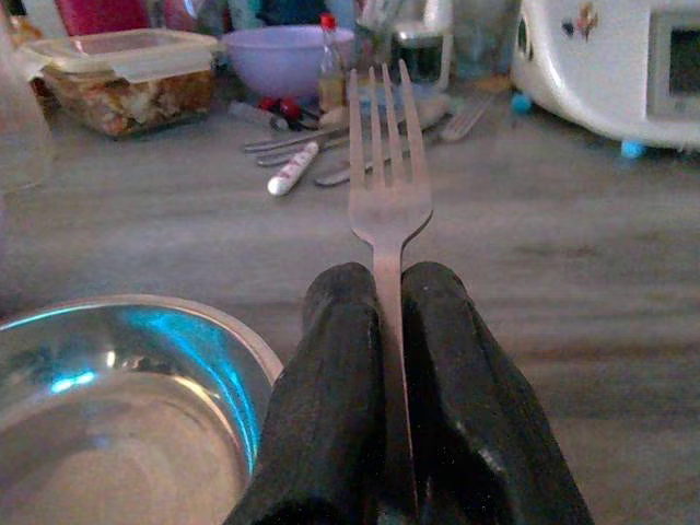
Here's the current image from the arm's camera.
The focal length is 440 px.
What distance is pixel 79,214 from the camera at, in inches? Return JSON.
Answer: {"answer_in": 10.8}
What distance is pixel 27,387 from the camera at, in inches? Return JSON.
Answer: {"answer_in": 5.8}
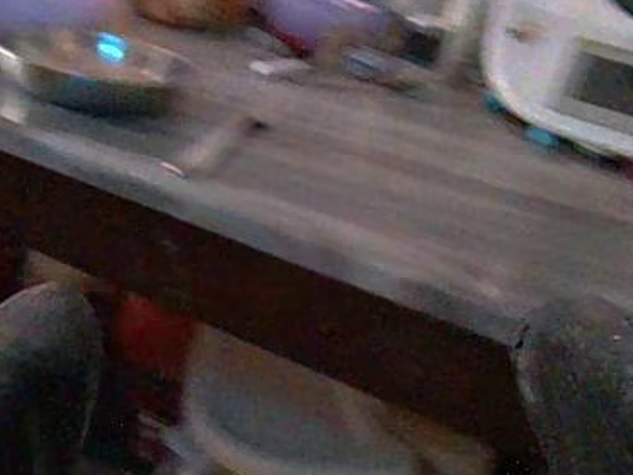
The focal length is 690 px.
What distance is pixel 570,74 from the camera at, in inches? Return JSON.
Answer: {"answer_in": 27.1}
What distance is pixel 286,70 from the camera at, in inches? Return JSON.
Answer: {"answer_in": 27.6}
